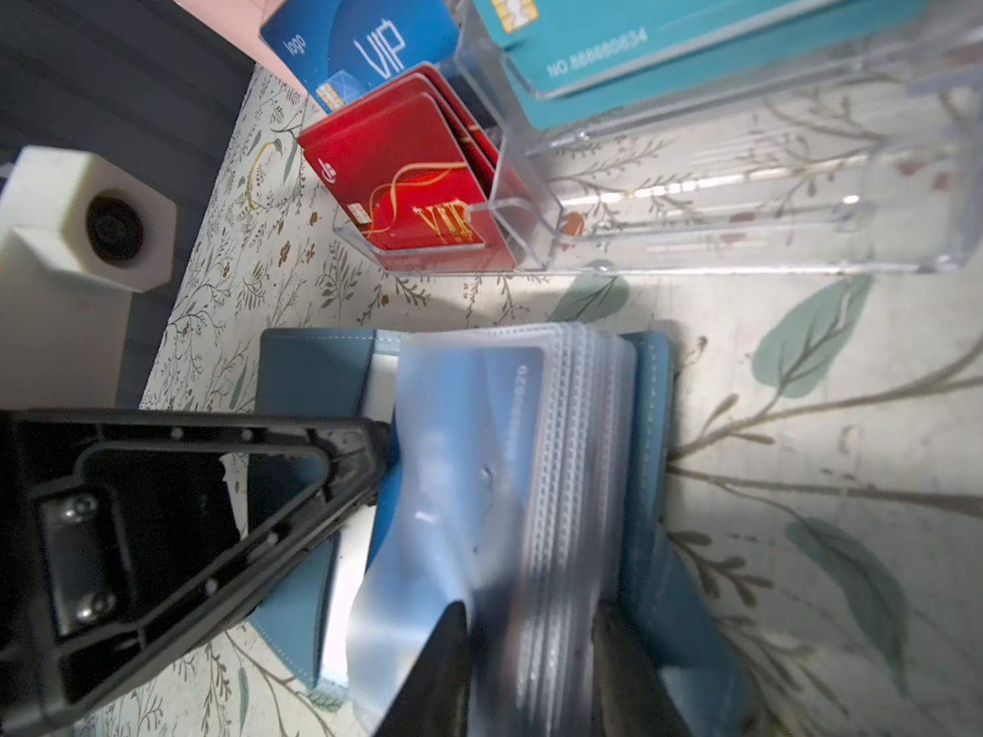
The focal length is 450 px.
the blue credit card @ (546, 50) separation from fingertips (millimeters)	124
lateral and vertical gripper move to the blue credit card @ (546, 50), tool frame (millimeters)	right by 5, then up by 105
